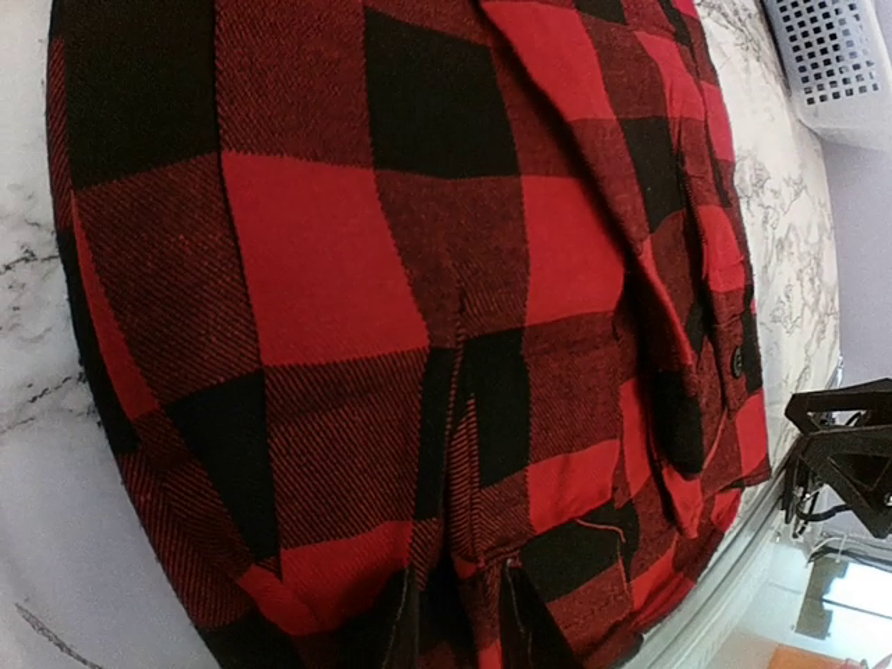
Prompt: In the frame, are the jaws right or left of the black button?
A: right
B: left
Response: B

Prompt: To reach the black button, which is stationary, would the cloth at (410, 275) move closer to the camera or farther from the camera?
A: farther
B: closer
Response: A

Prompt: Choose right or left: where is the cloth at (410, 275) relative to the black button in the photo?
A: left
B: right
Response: A

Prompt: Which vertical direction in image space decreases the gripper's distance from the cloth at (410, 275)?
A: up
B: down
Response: A

